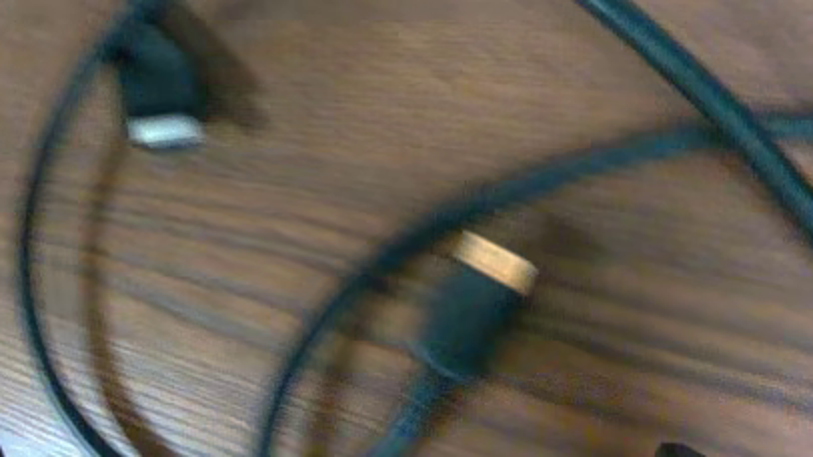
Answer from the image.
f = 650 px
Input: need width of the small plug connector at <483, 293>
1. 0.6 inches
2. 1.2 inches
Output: 1
